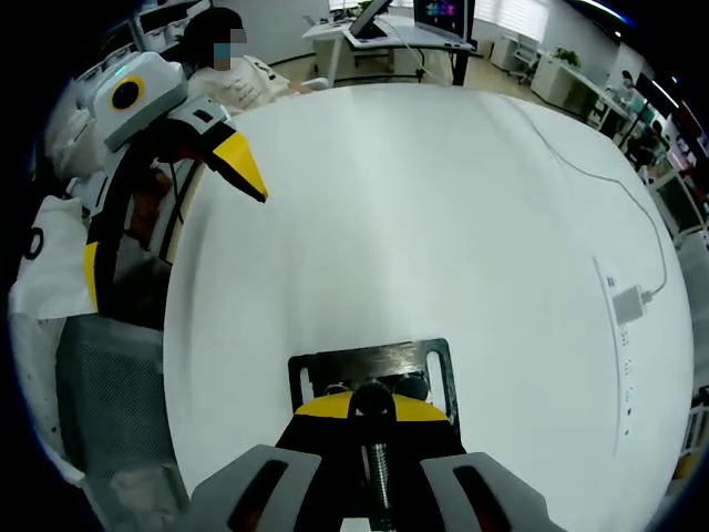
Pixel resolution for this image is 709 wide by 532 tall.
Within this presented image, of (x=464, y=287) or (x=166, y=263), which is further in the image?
(x=166, y=263)

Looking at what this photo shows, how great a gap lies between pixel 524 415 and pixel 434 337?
0.413ft

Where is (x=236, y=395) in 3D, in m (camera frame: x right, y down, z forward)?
(-0.123, 0.109, 0.183)

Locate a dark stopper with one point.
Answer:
(374, 394)

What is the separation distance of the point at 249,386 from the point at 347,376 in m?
0.111

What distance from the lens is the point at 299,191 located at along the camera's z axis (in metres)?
0.262

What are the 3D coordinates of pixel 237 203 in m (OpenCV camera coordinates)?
(-0.166, -0.103, 0.265)

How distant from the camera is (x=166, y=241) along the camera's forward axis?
1089 millimetres

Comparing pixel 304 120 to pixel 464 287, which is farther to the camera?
pixel 304 120

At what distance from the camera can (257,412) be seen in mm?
177

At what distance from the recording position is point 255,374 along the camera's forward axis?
19.1 centimetres

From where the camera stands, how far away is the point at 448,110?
31.9cm

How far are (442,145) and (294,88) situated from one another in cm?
73.9

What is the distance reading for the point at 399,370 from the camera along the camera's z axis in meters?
0.145

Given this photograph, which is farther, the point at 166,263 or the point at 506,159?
the point at 166,263

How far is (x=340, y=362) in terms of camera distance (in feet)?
0.493

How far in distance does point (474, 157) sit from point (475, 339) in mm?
245

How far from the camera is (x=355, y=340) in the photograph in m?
0.198
